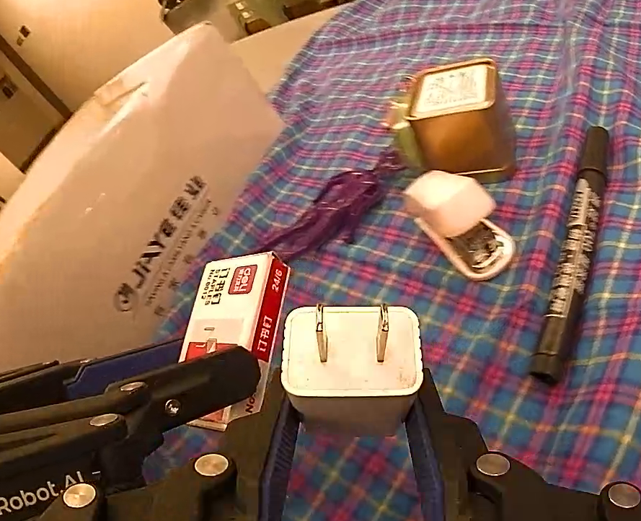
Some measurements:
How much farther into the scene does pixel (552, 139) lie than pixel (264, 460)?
13.1 centimetres
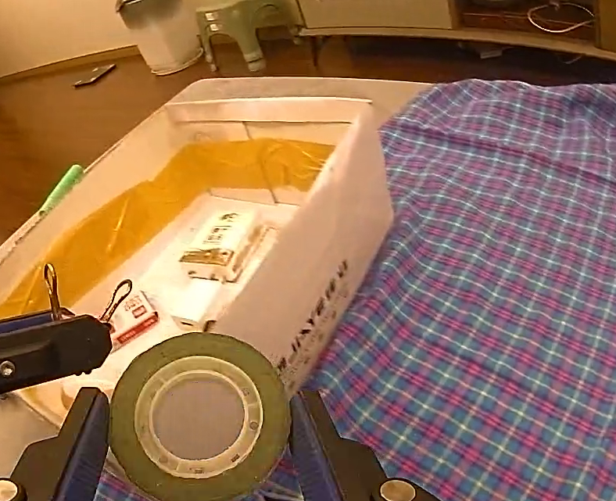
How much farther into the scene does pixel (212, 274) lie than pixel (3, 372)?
30.4 centimetres
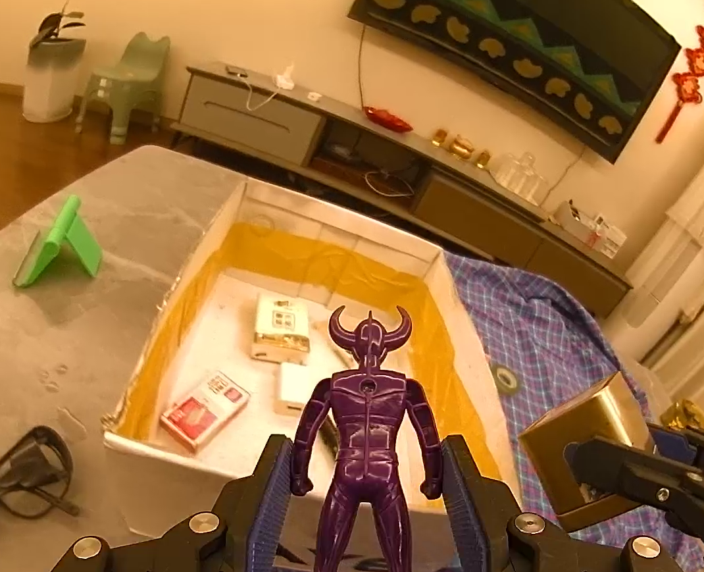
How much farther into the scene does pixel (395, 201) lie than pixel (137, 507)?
149.7 centimetres
